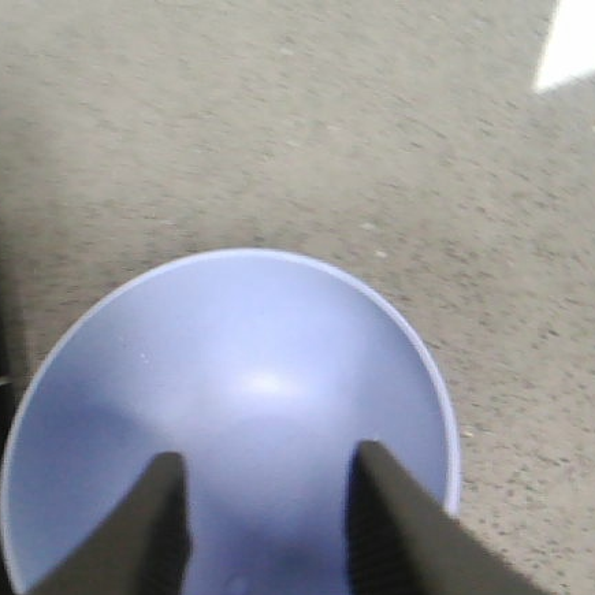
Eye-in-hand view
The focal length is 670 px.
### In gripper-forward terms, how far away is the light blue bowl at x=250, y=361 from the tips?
around 16.2 cm

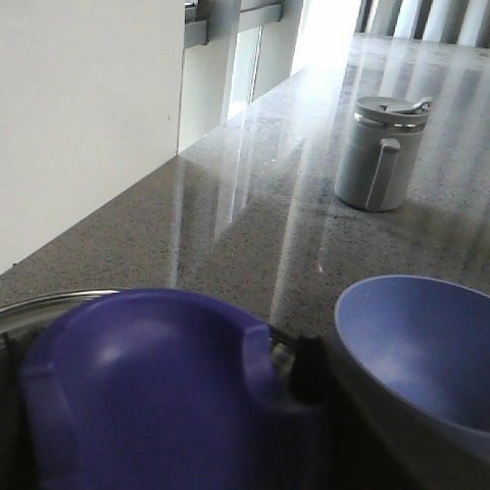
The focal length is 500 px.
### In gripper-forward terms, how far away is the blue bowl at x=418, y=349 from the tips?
around 22.8 cm

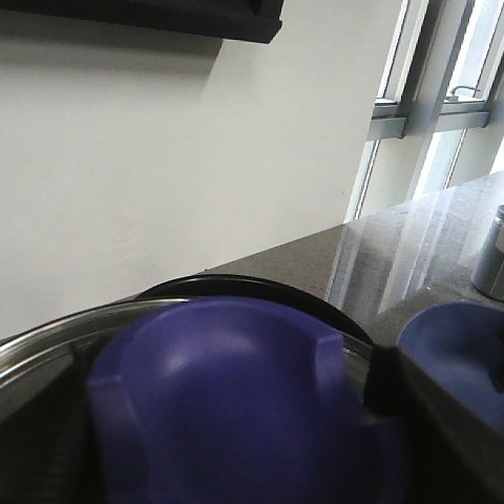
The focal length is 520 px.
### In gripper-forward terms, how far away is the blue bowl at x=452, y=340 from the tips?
around 31.6 cm

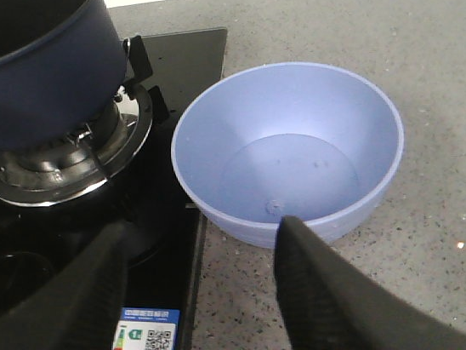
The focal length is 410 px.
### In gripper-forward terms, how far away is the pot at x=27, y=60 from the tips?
around 18.9 cm

